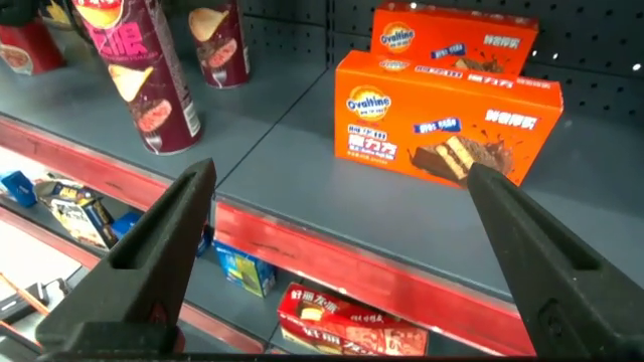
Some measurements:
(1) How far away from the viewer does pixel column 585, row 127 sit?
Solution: Depth: 39.6 cm.
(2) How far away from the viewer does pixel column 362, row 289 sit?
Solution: Depth: 27.9 cm.
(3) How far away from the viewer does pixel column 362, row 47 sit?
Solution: Depth: 46.7 cm.
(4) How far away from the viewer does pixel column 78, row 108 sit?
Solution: Depth: 43.3 cm.
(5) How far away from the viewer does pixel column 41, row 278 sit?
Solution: Depth: 114.8 cm.
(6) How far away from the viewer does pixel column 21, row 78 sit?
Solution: Depth: 49.8 cm.
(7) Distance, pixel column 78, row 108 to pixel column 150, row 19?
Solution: About 23.5 cm, straight-line.
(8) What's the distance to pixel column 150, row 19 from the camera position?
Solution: Close to 28.1 cm.
